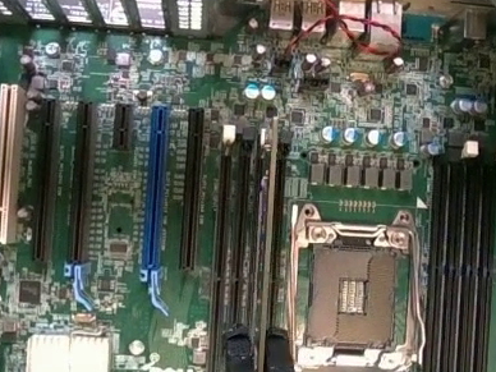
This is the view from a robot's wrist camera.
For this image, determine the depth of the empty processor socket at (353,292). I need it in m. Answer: Close to 0.29 m.
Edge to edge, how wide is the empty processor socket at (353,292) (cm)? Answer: 5 cm, roughly.
